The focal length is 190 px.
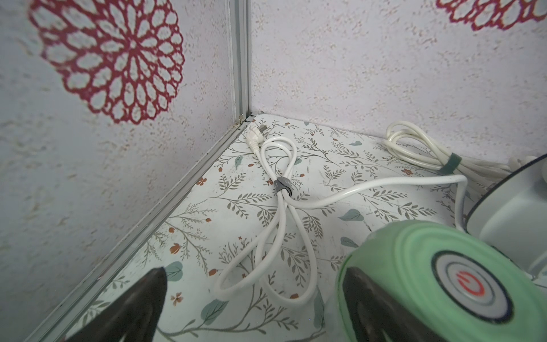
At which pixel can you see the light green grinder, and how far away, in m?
[429, 284], 0.080 m

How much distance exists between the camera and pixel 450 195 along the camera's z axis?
10.15 inches

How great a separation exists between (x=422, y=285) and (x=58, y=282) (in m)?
0.323

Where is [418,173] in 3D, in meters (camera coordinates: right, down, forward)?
(0.243, 0.006, 0.291)

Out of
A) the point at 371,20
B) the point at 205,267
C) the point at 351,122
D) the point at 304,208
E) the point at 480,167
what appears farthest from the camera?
the point at 351,122

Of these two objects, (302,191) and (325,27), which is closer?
(302,191)

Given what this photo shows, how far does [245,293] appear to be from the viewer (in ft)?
0.589

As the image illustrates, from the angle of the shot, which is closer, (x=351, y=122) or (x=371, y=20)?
(x=371, y=20)

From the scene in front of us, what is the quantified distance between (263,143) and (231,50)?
0.197m

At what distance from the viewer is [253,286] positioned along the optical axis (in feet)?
0.605

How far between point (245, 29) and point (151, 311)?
428mm

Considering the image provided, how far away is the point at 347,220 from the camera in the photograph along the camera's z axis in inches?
9.19

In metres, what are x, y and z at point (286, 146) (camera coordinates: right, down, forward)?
(0.046, -0.038, 0.339)

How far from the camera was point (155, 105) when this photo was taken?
0.890 feet

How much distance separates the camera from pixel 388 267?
3.45 inches

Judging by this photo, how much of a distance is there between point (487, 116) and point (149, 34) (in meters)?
0.521

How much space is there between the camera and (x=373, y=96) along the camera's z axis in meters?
0.361

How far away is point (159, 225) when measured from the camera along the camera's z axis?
23.6 centimetres
